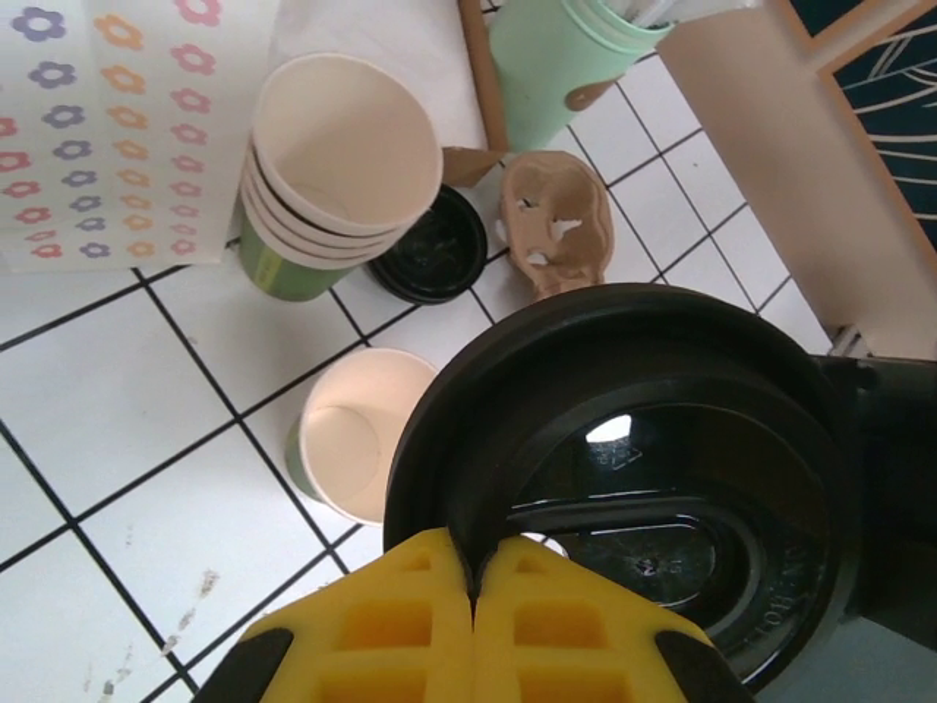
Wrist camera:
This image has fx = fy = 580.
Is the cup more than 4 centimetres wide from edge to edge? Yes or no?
yes

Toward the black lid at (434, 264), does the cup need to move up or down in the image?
down

